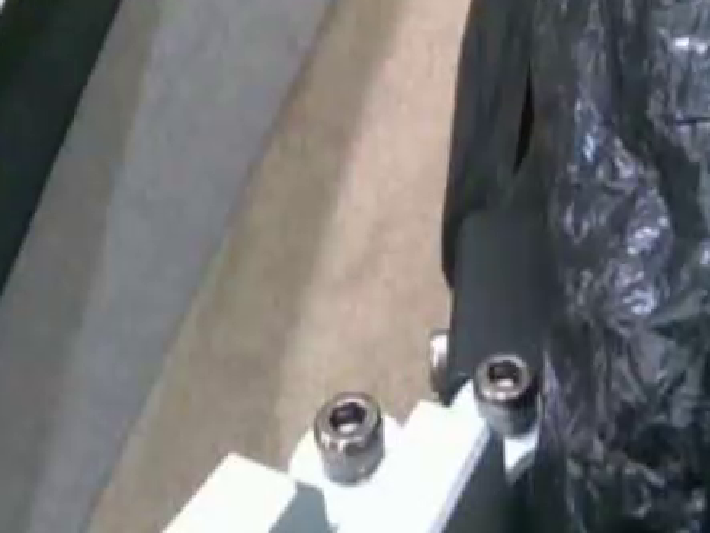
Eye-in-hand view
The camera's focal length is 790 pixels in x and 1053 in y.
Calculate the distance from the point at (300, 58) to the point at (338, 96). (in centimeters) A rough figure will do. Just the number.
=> 4
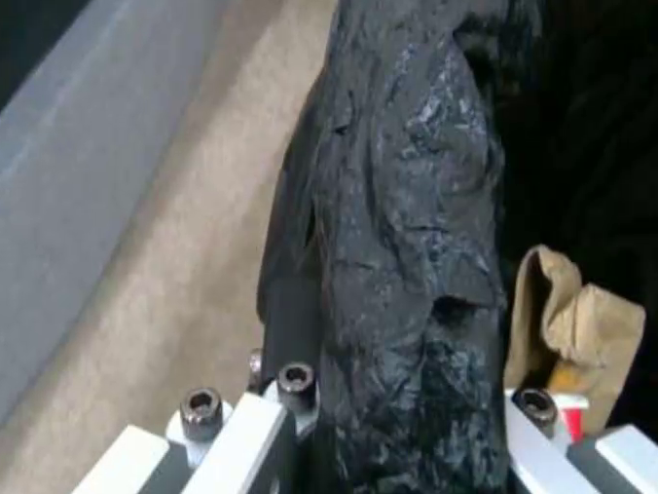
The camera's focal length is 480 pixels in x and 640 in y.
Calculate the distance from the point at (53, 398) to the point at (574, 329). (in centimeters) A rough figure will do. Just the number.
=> 49
